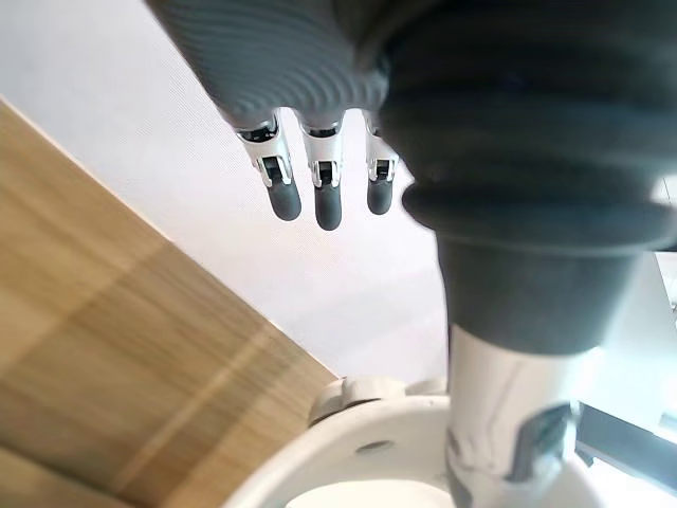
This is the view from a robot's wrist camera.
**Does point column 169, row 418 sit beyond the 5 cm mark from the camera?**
yes

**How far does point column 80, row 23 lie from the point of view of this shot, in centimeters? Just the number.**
8.2

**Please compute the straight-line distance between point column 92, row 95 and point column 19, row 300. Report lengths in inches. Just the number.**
2.2

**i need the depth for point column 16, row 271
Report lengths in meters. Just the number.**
0.078

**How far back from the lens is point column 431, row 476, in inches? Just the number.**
3.4

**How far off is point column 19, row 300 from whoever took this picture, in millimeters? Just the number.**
79

